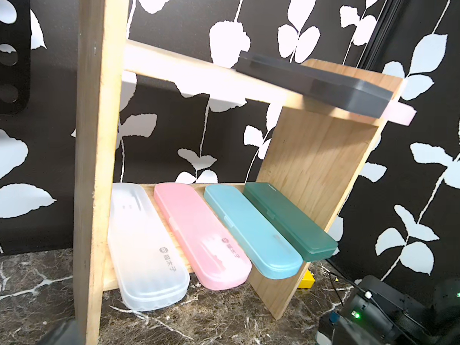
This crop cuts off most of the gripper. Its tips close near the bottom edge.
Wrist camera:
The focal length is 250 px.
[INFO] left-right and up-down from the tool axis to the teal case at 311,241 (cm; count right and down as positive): +16.2, +16.2
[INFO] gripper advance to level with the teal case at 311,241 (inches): 10.5
